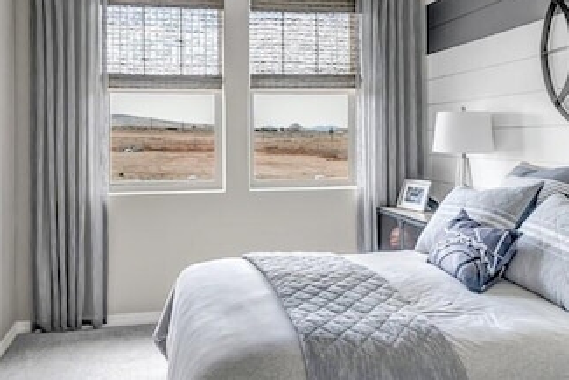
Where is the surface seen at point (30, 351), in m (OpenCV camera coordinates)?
(-1.57, 0.98, 3.24)

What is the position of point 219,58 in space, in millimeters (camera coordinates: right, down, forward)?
(-483, -966, 3757)

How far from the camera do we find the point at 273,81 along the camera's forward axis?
12.7 ft

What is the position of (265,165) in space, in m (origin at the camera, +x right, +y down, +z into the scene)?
(-0.16, -0.20, 3.99)

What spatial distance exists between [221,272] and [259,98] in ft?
5.92

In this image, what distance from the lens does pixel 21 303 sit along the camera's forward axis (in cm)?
354

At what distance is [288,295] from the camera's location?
207cm

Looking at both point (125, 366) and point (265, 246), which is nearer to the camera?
point (125, 366)

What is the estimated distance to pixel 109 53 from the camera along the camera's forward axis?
3.55 metres

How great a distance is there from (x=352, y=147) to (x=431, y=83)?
0.76 m

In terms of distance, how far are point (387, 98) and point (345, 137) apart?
441mm

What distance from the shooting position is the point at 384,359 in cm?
164

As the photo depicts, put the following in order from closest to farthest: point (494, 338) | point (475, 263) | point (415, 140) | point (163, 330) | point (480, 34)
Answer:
point (494, 338)
point (475, 263)
point (163, 330)
point (480, 34)
point (415, 140)

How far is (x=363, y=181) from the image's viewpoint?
401 cm

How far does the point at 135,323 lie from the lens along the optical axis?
12.3 feet

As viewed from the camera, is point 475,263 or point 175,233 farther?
point 175,233

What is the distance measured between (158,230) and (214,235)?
1.33 ft

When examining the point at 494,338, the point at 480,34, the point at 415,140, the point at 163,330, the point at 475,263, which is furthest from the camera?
the point at 415,140

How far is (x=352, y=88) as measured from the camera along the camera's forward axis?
4036 mm

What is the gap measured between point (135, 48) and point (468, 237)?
2507 mm

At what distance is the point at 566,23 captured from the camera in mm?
2696

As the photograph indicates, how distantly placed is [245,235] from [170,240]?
0.55 meters
